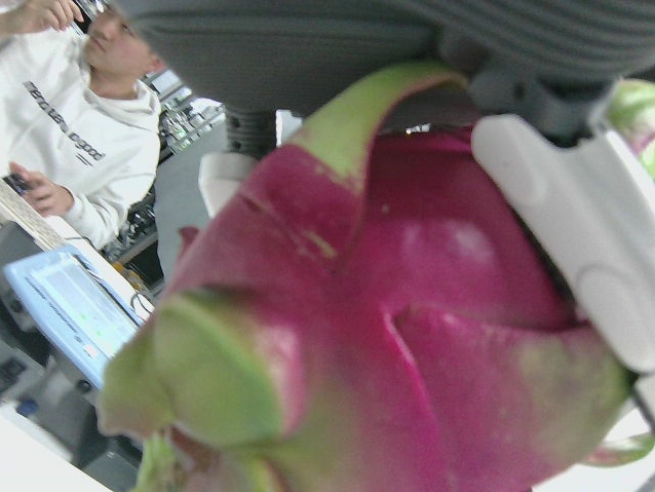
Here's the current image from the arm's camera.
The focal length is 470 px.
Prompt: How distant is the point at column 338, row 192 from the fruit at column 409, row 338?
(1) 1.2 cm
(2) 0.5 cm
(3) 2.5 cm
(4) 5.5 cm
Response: (3)

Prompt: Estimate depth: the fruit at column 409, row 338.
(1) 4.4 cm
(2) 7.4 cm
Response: (2)

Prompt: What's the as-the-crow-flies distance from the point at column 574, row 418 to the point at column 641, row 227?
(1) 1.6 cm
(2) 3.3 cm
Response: (2)

